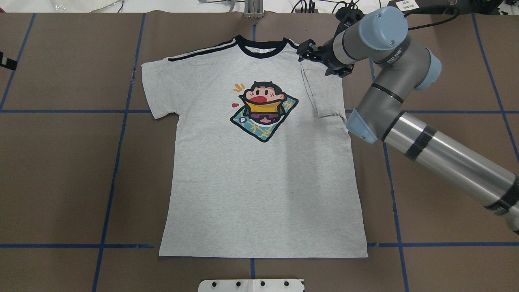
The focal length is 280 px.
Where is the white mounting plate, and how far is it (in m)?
(277, 285), 0.711 m
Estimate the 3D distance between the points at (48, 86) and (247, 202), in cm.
75.6
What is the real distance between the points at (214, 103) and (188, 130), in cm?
12.1
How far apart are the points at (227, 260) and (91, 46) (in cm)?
84.8
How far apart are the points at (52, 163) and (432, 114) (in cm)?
116.5
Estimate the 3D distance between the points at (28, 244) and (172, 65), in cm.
64.6
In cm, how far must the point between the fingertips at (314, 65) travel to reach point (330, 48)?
16.4
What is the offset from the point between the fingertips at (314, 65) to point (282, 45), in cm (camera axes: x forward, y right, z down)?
15.6, -8.0, -11.4
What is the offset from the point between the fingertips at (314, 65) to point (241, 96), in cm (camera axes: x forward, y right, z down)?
8.7, -21.8, 7.5
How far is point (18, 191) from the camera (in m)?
0.80
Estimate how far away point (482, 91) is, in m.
0.94
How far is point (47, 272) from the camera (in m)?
0.73
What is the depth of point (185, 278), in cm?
72.9
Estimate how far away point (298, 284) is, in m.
0.71
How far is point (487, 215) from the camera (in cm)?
79.3
